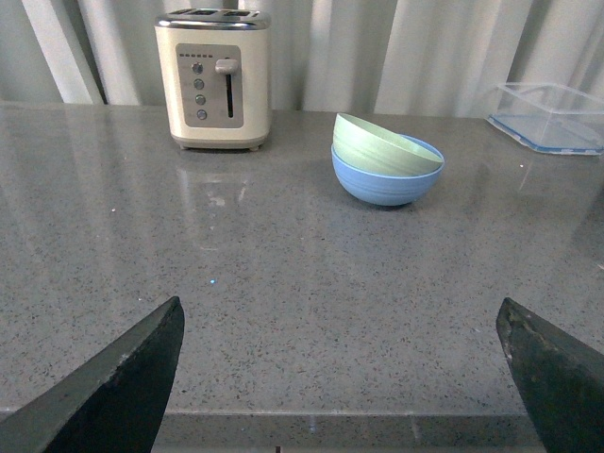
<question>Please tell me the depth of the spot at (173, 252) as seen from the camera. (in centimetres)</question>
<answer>36.4 centimetres.</answer>
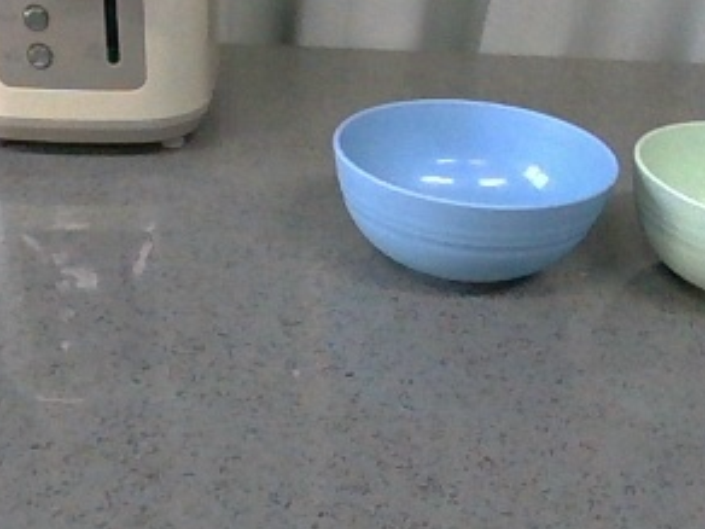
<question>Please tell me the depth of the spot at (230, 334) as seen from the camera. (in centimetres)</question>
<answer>41.0 centimetres.</answer>
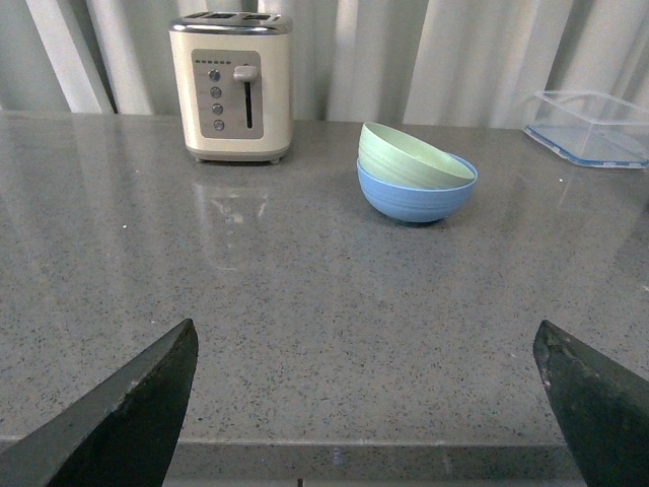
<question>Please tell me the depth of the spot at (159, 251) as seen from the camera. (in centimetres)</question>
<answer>39.3 centimetres.</answer>
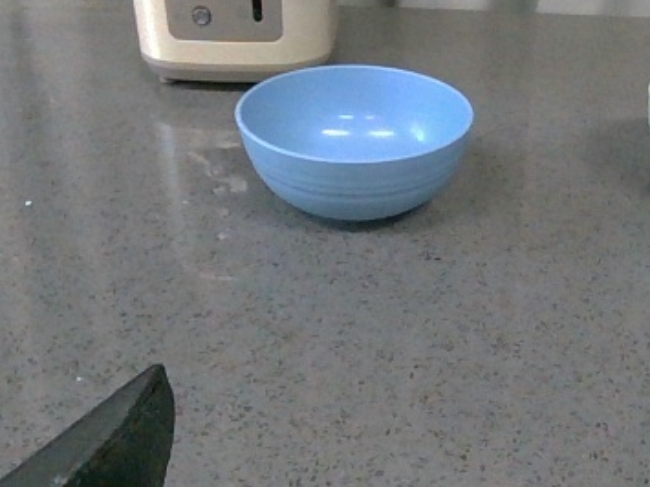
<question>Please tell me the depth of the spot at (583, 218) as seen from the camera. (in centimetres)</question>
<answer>41.7 centimetres.</answer>
